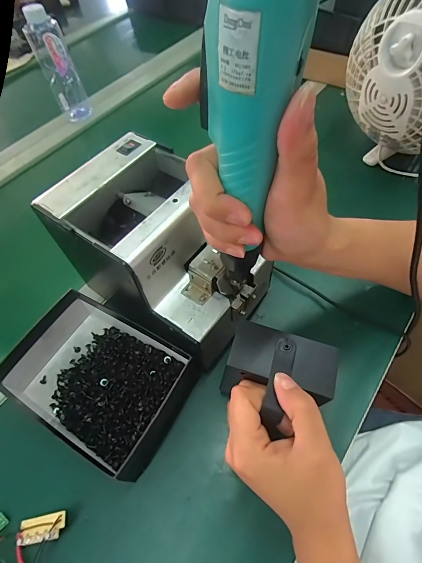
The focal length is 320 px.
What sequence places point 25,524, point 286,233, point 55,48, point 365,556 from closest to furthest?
1. point 286,233
2. point 25,524
3. point 365,556
4. point 55,48

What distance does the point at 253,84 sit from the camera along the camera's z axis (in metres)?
0.13

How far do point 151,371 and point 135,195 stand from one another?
17.1 centimetres

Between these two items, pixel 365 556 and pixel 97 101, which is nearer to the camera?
pixel 365 556

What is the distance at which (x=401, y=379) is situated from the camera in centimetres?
51.6

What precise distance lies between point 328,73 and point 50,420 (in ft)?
2.39

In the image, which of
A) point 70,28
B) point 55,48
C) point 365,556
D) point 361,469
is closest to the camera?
point 365,556

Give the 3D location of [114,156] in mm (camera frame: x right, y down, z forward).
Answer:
(-92, -118, 304)

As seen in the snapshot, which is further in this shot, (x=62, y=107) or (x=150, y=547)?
(x=62, y=107)

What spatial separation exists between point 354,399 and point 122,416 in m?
0.23

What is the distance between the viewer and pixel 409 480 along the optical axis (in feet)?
1.12

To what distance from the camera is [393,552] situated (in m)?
0.30

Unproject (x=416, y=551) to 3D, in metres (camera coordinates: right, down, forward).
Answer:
(0.188, 0.247, 0.291)

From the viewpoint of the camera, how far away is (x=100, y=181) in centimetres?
28.4

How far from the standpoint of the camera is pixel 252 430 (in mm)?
209

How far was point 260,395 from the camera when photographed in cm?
22.3

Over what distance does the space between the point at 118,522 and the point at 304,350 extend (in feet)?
0.69

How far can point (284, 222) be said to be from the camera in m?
0.19

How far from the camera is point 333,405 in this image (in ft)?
1.04

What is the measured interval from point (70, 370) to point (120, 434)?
98 millimetres

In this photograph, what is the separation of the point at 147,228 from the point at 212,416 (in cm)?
18.6

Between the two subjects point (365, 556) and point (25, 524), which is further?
point (365, 556)

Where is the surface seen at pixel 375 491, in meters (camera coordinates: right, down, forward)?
(0.182, 0.231, 0.352)
